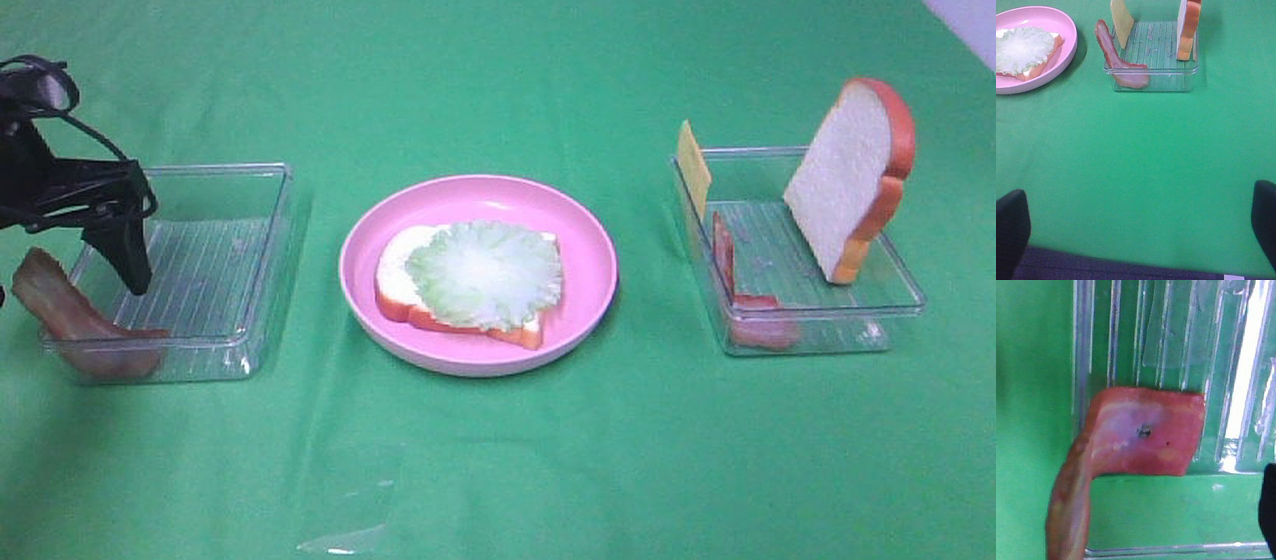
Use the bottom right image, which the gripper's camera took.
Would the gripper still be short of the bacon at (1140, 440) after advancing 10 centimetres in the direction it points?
No

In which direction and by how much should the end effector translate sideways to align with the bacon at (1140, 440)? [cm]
right by 1.3

